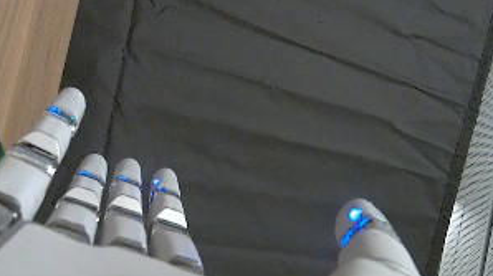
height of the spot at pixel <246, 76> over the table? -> 283 mm
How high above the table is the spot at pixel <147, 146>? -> 135 mm
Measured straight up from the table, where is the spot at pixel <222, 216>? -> 294 mm
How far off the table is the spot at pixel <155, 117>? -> 138 mm
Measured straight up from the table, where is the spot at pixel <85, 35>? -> 0 mm
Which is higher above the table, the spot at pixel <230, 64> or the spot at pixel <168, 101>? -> the spot at pixel <230, 64>
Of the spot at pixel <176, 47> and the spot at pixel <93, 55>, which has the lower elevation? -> the spot at pixel <93, 55>
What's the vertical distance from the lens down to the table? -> 114 mm
